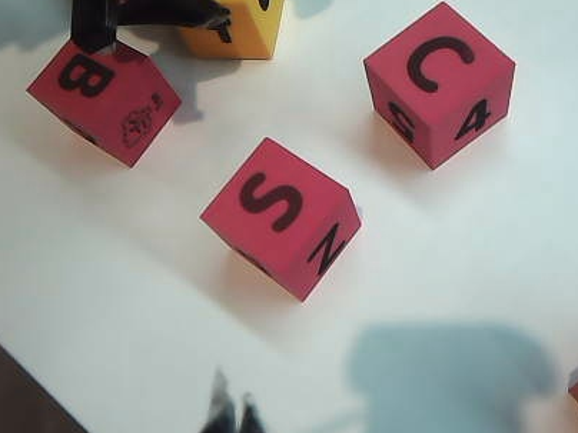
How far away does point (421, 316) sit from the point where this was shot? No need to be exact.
12 inches

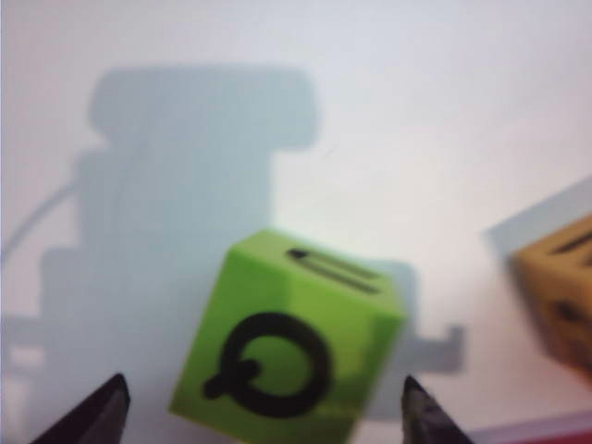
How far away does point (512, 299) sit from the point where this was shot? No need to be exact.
6 inches

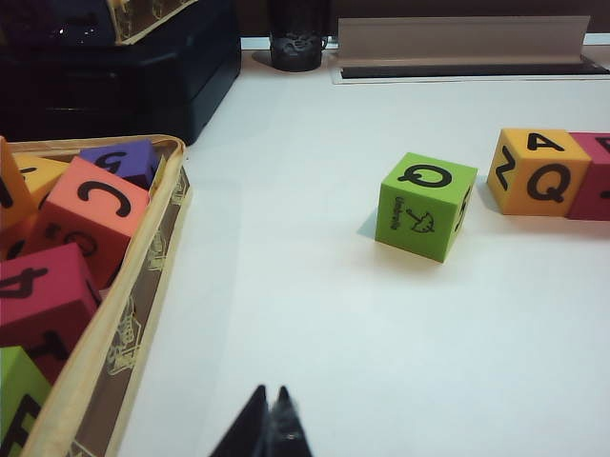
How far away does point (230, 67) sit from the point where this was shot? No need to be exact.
22 inches

